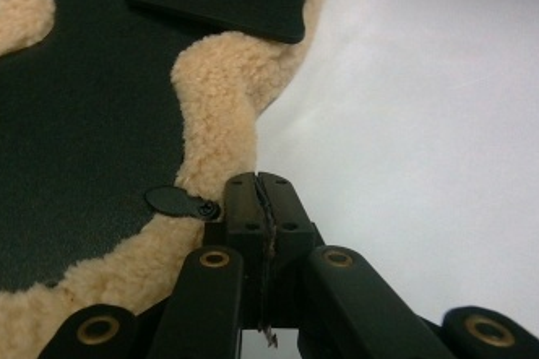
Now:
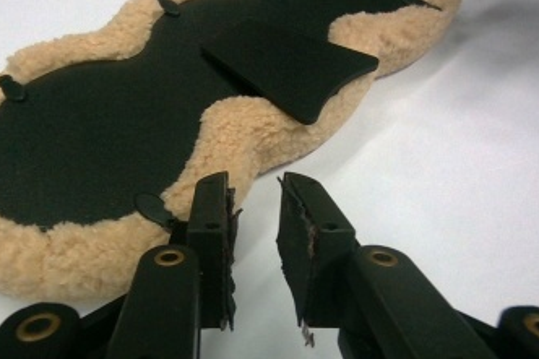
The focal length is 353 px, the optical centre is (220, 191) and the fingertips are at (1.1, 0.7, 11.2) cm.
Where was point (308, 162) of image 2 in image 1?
[293, 92]
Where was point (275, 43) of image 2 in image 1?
out of view
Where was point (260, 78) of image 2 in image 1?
[217, 9]
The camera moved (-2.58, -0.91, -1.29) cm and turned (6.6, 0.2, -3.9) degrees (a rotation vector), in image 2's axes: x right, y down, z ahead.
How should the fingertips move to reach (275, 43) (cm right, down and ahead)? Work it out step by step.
Match in image 1: out of view, so can't triangulate
Estimated depth: about 16.0 cm
Right of the camera = (x - centre x) * depth / focal length = (275 - 220) * 16.0 / 353 = 2.5 cm
Down from the camera = (y - centre y) * depth / focal length = (43 - 191) * 16.0 / 353 = -6.7 cm
Offset = (right, down, depth) - fingertips = (2.5, -6.7, 16.0) - (1.1, 0.7, 11.2) = (1.4, -7.4, 4.8) cm
Between the fingers? no
